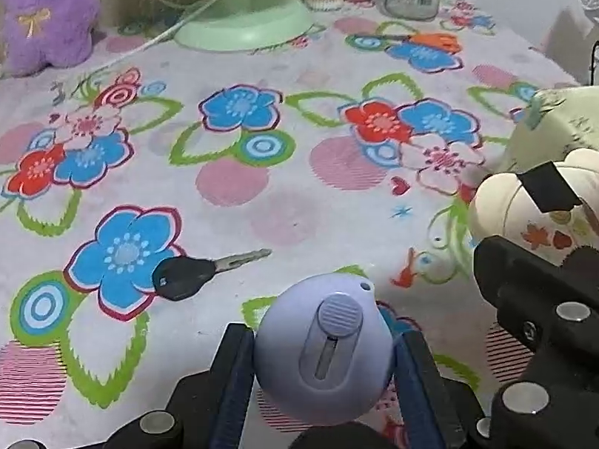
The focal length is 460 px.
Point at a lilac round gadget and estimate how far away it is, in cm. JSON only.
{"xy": [321, 343], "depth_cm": 11.7}
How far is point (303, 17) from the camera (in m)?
0.52
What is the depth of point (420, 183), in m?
0.33
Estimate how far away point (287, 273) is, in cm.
27.0
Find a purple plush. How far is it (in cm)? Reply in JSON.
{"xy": [49, 5], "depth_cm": 42.0}
